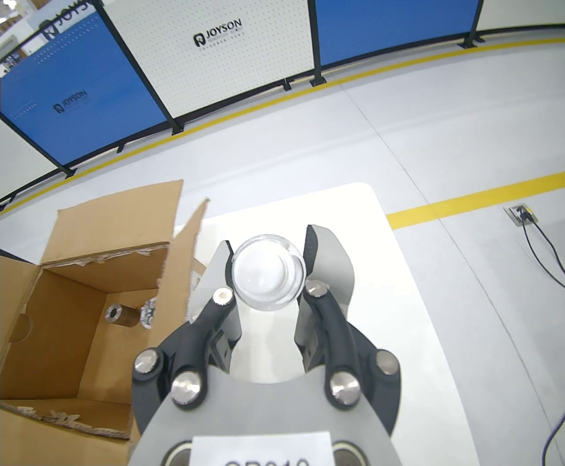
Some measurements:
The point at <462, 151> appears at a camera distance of 119 cm.
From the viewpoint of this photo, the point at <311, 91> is 196 cm away.
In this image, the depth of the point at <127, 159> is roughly 215 cm.
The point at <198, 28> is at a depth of 158 cm.
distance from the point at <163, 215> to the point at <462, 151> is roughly 163 cm
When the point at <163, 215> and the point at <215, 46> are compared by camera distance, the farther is the point at <215, 46>.
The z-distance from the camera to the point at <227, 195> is 152 cm.
